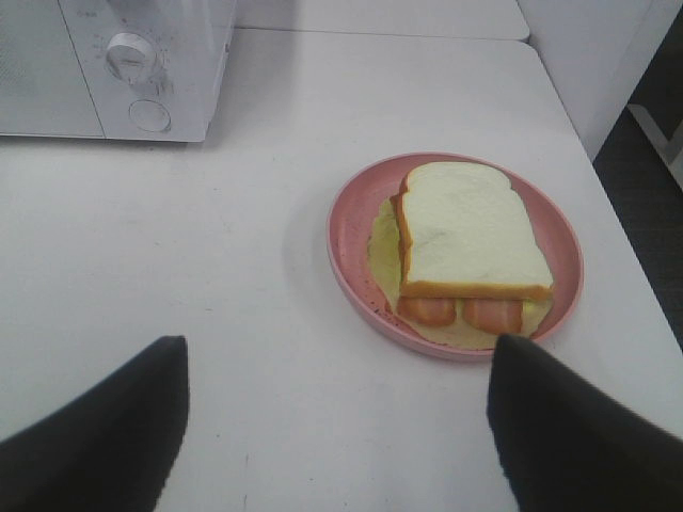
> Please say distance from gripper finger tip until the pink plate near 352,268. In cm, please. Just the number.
31.2
